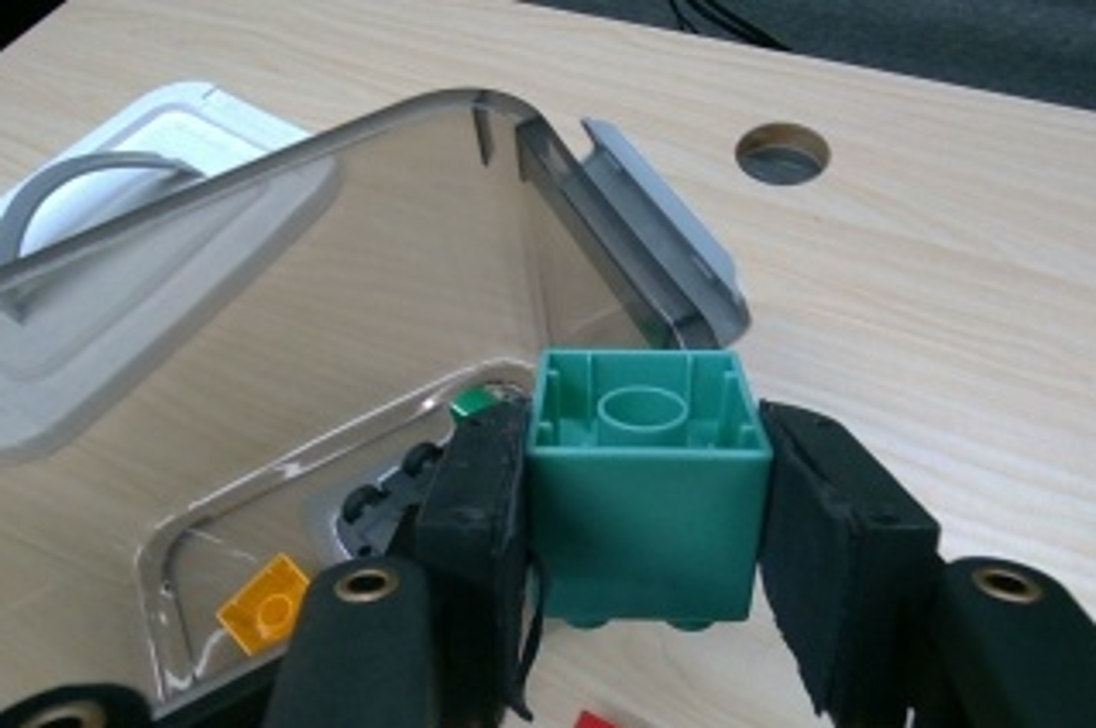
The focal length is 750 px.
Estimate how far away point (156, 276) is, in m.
0.249
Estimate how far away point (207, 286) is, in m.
0.261
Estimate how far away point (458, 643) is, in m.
0.075
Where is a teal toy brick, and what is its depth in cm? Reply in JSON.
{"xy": [644, 485], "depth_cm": 9.1}
